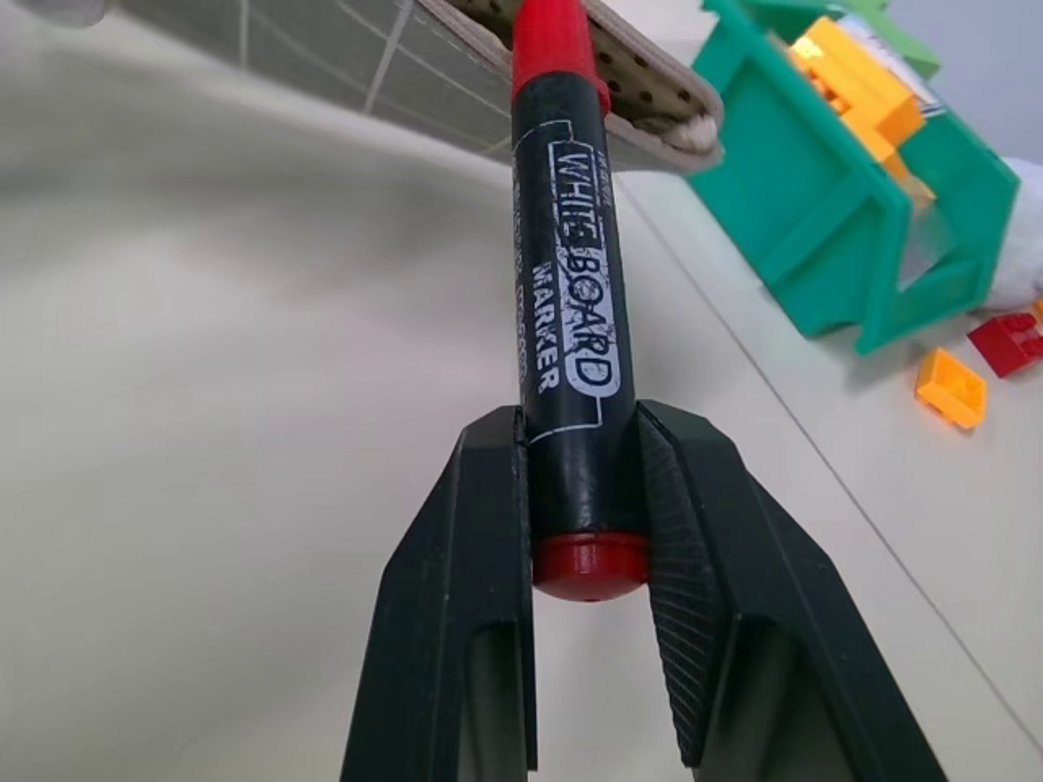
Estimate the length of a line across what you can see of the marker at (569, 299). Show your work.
Actual size ≈ 1.7 cm
Endpoints: (517, 304), (624, 295)
Size in pixels = √((624 - 517)² + (304 - 295)²) = 107 px
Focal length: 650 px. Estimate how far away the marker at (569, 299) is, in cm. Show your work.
Depth = focal length × actual size / size in pixels = 650 × 1.7 / 107 = 10.3 cm
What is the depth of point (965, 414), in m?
0.32
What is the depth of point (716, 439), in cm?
7.9
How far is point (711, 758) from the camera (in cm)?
6.7
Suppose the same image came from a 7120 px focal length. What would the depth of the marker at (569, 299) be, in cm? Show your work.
Depth = focal length × actual size / size in pixels = 7120 × 1.7 / 107 = 113.1 cm
